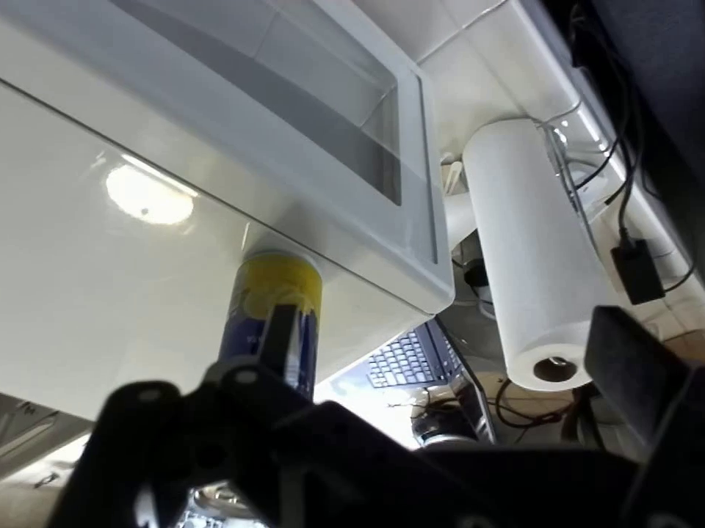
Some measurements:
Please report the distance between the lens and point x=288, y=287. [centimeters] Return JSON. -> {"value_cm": 32.2}
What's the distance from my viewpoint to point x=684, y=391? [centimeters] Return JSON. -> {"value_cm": 11.1}
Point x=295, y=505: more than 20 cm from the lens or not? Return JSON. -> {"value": false}
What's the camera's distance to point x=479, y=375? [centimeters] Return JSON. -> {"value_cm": 101.6}
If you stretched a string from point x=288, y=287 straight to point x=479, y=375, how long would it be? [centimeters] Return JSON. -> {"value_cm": 77.3}
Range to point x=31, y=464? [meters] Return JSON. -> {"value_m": 1.665}
